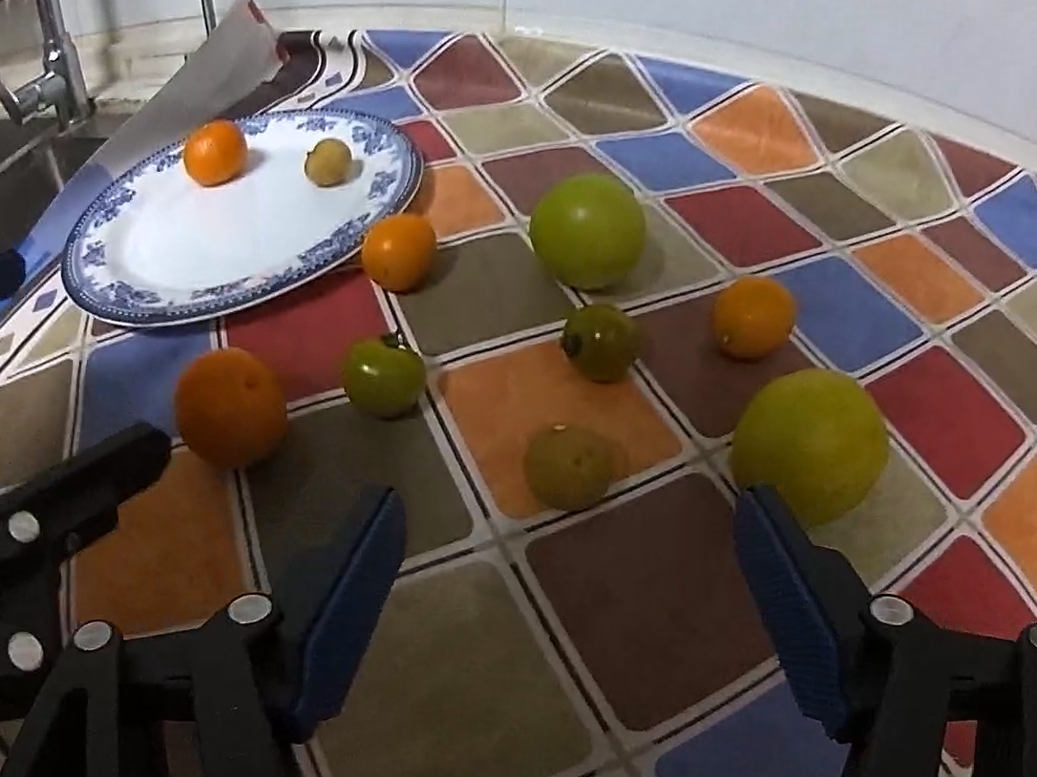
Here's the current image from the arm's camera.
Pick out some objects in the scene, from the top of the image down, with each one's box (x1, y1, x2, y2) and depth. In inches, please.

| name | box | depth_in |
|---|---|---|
| blue and white plate | [62, 106, 422, 326] | 10.4 |
| orange fruit | [182, 119, 247, 187] | 11.6 |
| small brown fruit | [304, 138, 352, 187] | 11.8 |
| orange fruit | [361, 214, 436, 293] | 9.4 |
| orange fruit | [712, 277, 796, 361] | 8.7 |
| small green fruit | [561, 304, 641, 384] | 8.3 |
| small green fruit | [341, 334, 427, 419] | 7.5 |
| orange fruit | [173, 347, 287, 471] | 6.4 |

